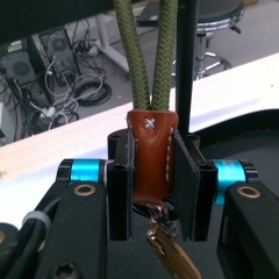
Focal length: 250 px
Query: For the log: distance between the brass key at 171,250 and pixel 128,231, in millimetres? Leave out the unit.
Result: 26
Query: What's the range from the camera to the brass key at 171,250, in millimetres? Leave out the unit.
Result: 95
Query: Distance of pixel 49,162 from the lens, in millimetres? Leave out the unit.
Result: 307
